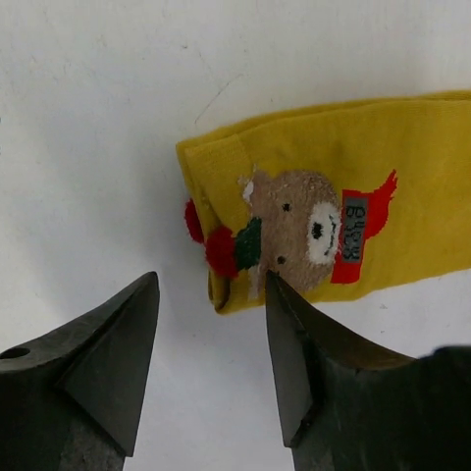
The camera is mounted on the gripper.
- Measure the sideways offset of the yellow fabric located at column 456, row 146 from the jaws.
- right: 3.6 inches
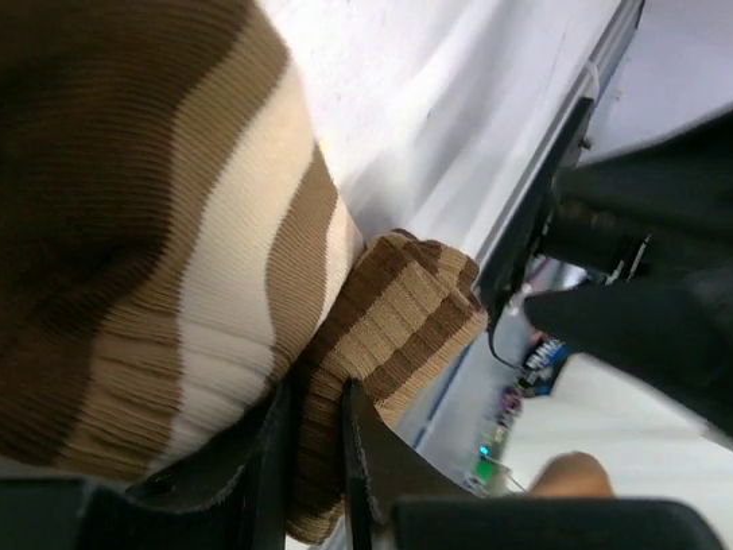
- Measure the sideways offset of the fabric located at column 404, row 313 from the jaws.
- right: 0.9 inches
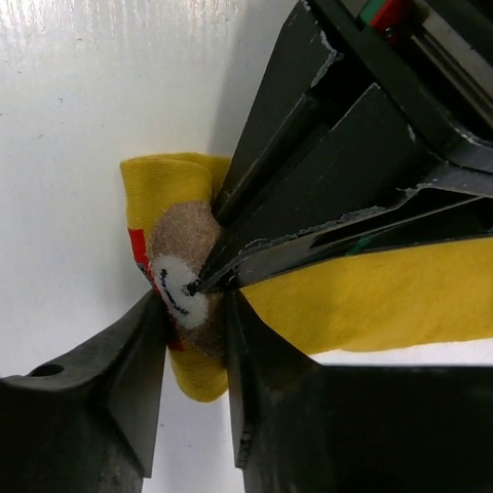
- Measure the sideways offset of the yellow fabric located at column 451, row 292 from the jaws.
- right: 4.2 inches
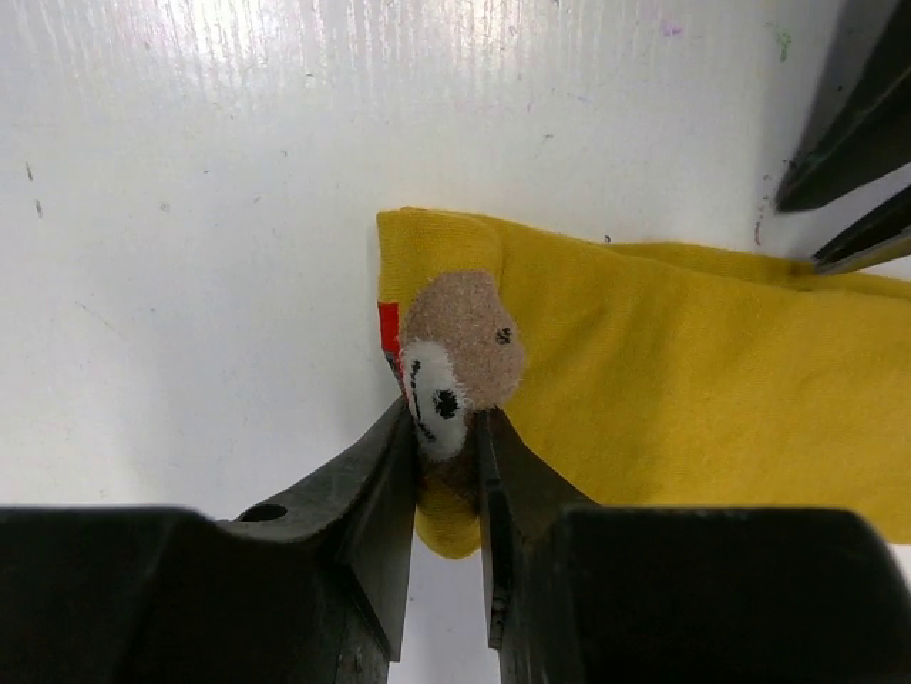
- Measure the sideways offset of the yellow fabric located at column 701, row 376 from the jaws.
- right: 2.9 inches
